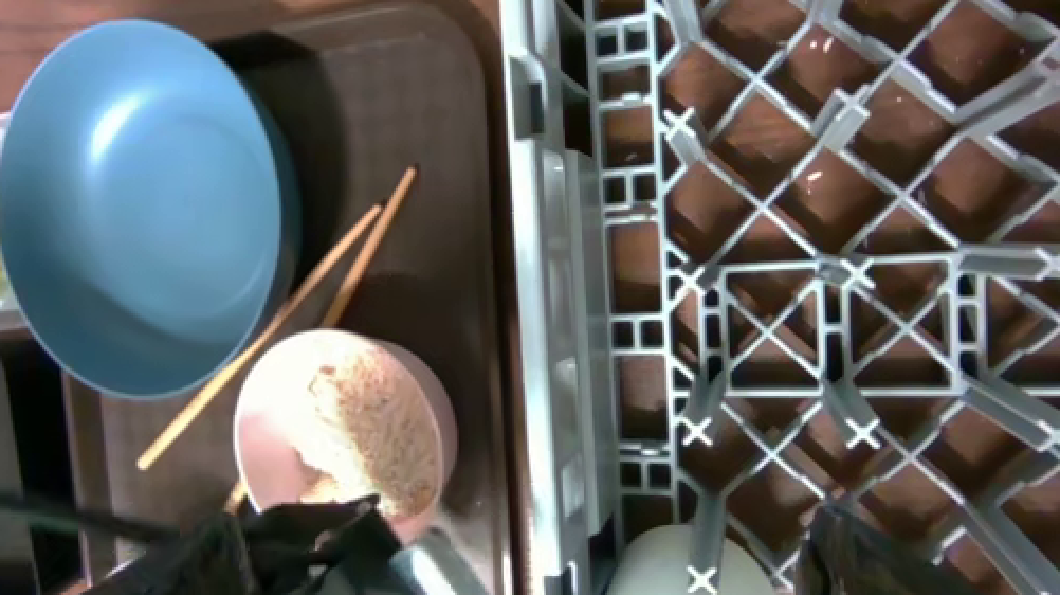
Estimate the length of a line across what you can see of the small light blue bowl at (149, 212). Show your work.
Actual size: about 19.1 cm
Opposite edges: (29, 83), (249, 337)
Apparent size = sqrt((249 - 29)^2 + (337 - 83)^2) = 336 px
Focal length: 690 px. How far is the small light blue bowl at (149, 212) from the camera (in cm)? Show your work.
Distance = focal length * actual size / apparent size = 690 * 19.1 / 336 = 39.2 cm
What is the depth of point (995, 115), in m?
0.24
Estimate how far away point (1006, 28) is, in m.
0.26
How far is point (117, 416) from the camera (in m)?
0.45
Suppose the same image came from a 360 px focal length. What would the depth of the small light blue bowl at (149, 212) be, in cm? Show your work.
Distance = focal length * actual size / apparent size = 360 * 19.1 / 336 = 20.5 cm
